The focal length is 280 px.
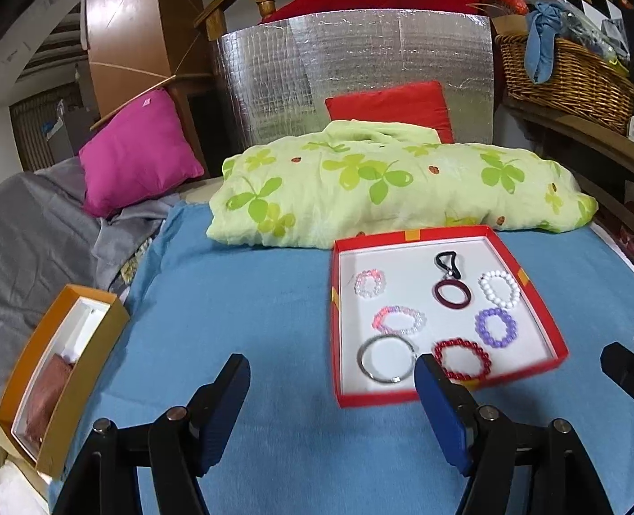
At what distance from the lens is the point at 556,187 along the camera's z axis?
0.396m

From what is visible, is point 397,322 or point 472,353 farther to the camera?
point 397,322

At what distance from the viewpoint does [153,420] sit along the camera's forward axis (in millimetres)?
263

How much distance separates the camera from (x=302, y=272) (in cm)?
44.1

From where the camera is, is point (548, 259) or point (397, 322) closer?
point (397, 322)

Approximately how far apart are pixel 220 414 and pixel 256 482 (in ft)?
0.666

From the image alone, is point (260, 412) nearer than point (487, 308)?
Yes

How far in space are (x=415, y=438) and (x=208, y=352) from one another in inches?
11.00

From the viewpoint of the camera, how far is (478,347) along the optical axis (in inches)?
10.19

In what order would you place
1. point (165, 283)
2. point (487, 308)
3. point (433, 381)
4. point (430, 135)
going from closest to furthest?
1. point (433, 381)
2. point (487, 308)
3. point (165, 283)
4. point (430, 135)

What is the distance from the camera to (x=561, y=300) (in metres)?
0.284

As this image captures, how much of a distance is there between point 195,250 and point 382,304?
41.2cm

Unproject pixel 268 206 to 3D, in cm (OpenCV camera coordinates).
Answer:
(-8.3, -8.7, 46.1)

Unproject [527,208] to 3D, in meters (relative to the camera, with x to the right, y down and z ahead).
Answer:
(0.379, -0.101, 0.391)

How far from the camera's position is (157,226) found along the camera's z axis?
0.631 metres

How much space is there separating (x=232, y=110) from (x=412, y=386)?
106.5 cm

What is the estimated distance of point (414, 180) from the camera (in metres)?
0.416

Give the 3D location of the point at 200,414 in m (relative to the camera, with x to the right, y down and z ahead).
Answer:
(-0.037, 0.048, 0.070)

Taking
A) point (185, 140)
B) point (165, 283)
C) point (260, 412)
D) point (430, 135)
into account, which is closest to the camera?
point (260, 412)

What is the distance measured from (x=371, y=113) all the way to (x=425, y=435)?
3.027 ft

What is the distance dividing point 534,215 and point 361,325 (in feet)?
1.278

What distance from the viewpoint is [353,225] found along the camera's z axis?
453 mm

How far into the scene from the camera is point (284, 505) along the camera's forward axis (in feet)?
0.574
